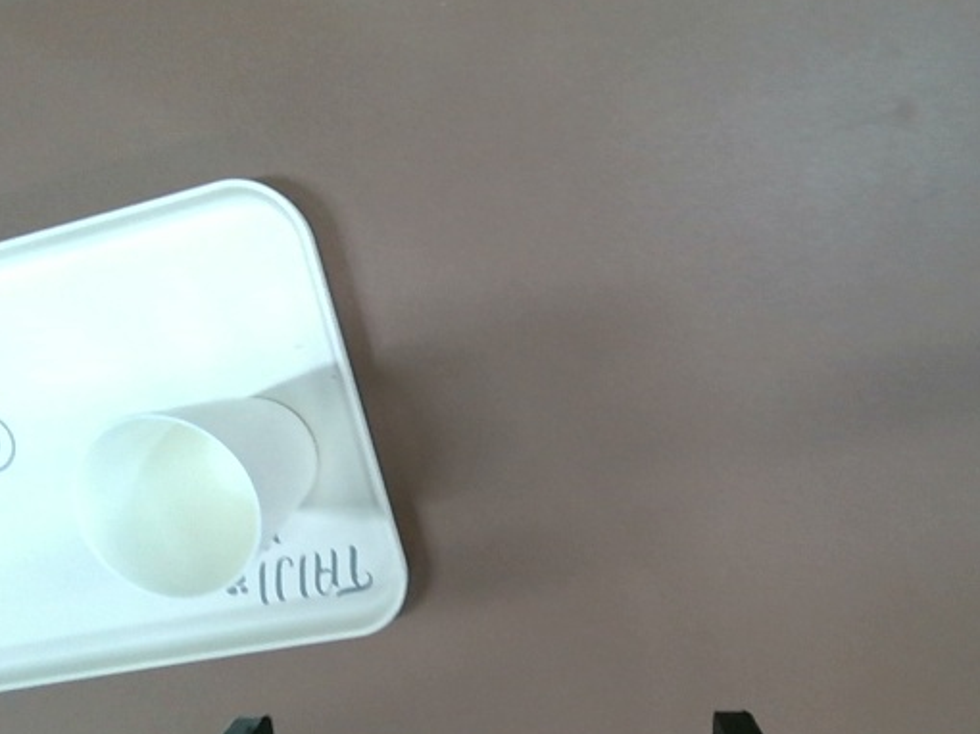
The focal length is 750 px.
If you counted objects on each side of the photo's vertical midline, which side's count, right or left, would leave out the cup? right
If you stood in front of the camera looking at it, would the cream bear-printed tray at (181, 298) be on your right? yes
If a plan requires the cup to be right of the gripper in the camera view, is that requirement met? no
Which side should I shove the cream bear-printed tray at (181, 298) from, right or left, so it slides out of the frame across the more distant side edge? left
